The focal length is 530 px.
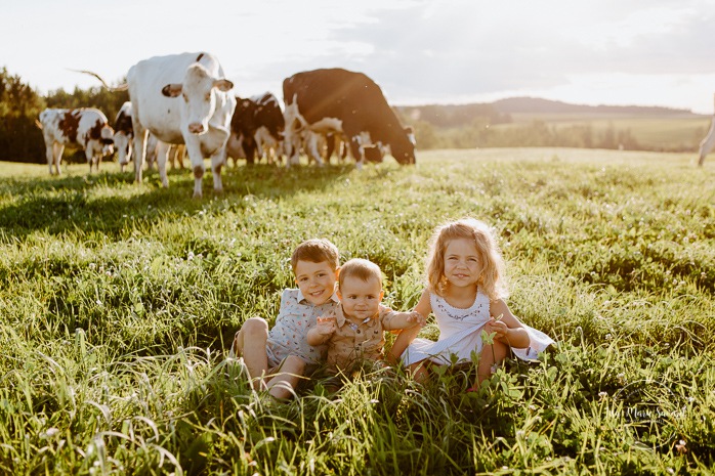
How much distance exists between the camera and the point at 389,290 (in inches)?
180

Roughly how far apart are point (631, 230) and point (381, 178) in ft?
22.6

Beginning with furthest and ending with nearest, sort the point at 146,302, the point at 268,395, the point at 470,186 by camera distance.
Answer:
the point at 470,186
the point at 146,302
the point at 268,395

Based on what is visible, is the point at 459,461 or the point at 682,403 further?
the point at 682,403

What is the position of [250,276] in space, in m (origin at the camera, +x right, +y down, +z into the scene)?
(-0.90, 0.33, 4.48)

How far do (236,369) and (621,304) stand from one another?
3149 mm

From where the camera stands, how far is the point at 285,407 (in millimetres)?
2768

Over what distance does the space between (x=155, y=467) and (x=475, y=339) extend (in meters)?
2.09

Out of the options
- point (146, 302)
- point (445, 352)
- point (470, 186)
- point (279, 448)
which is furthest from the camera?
point (470, 186)

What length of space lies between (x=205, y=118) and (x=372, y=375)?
283 inches

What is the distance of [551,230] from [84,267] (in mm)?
5215

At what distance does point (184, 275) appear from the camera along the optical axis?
4.41 meters

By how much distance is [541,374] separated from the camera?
319 centimetres

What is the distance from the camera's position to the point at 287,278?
14.8ft

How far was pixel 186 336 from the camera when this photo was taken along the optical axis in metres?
3.80

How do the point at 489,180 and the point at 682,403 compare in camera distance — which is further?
the point at 489,180

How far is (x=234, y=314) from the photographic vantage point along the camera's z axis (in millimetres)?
3990

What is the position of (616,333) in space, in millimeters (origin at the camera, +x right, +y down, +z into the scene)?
(1873, 690, 3871)

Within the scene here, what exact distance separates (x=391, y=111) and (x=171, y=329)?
15.7 metres

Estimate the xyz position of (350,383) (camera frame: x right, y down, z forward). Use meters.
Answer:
(-0.04, 0.78, 2.88)

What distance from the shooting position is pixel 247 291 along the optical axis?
431 cm

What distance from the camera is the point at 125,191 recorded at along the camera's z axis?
30.9 ft
